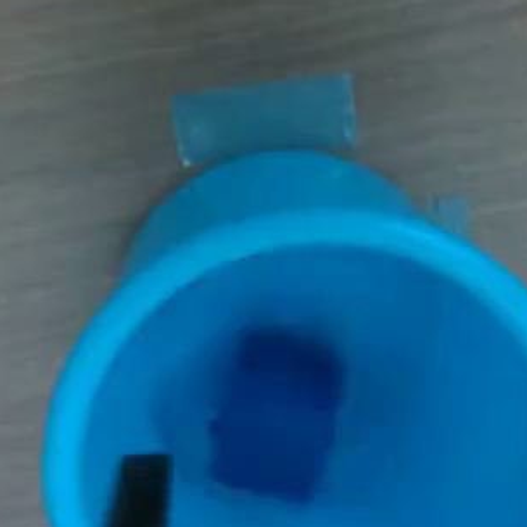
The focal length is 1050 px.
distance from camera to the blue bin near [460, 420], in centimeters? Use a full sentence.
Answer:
The distance from the camera to the blue bin near [460, 420] is 23.6 cm.
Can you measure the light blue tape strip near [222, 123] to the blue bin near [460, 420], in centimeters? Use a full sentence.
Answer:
The 3D distance between the light blue tape strip near [222, 123] and the blue bin near [460, 420] comes to 8.7 cm.
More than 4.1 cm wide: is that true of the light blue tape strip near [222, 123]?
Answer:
no
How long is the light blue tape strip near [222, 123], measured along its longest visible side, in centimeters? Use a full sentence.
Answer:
The object referred to as the light blue tape strip near [222, 123] is roughly 4.4 cm long.
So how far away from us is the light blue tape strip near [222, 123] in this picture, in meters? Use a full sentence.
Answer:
From the viewpoint of this photo, the light blue tape strip near [222, 123] is 0.255 m away.
